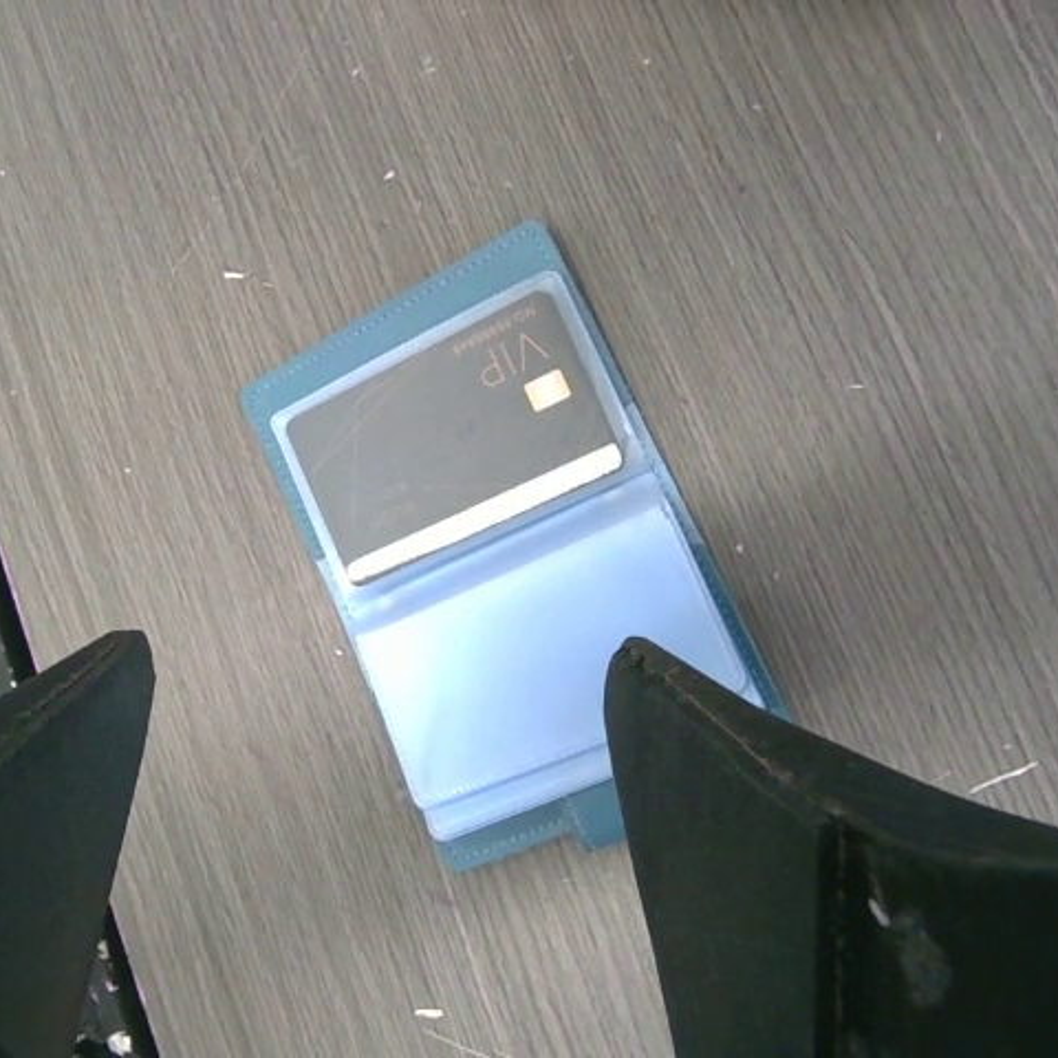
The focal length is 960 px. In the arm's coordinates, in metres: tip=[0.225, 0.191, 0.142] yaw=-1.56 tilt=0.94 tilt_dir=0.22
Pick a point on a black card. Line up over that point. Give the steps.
Black card: at (461, 435)
Where the gripper would land: (493, 620)
Offset right in the image ~ -0.008 m
Offset up in the image ~ 0.051 m
Image right, in the arm's axes = (cos(yaw), sin(yaw)) = (cos(-1.56), sin(-1.56)) = (0.011, -1.000)
Image up, in the arm's axes = (-sin(yaw), cos(yaw)) = (1.000, 0.011)
Move = offset right * image right + offset up * image up = -0.008 * (0.011, -1.000) + 0.051 * (1.000, 0.011) = (0.051, 0.009) m
New position = tip + move = (0.225, 0.191) + (0.051, 0.009) = (0.276, 0.200) m
Distance to move = sqrt(0.051**2 + 0.009**2) = 0.052 m
Lined up before the move (within 0.02 m)? 0.052 >= 0.02, so no
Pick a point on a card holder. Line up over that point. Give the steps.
Card holder: at (501, 538)
Where the gripper would land: (493, 620)
Offset right in the image ~ 0.002 m
Offset up in the image ~ 0.022 m
Image right, in the arm's axes = (cos(yaw), sin(yaw)) = (cos(-1.56), sin(-1.56)) = (0.011, -1.000)
Image up, in the arm's axes = (-sin(yaw), cos(yaw)) = (1.000, 0.011)
Move = offset right * image right + offset up * image up = 0.002 * (0.011, -1.000) + 0.022 * (1.000, 0.011) = (0.022, -0.002) m
New position = tip + move = (0.225, 0.191) + (0.022, -0.002) = (0.247, 0.189) m
Distance to move = sqrt(0.022**2 + (-0.002)**2) = 0.022 m
Lined up before the move (within 0.02 m)? 0.022 >= 0.02, so no
